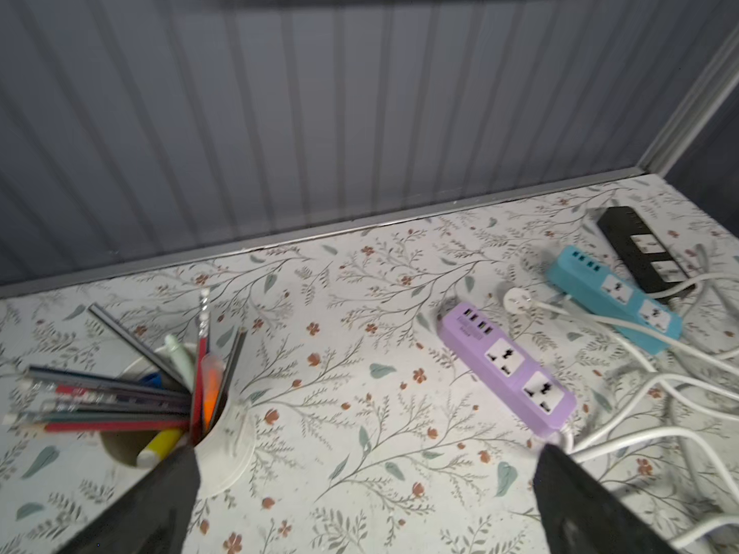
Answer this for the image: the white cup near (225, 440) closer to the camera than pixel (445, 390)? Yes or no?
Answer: Yes
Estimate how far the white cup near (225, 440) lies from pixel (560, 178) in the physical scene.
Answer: They're about 0.700 m apart.
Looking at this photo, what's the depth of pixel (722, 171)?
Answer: Estimated at 0.612 m.
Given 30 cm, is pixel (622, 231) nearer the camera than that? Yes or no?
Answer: No
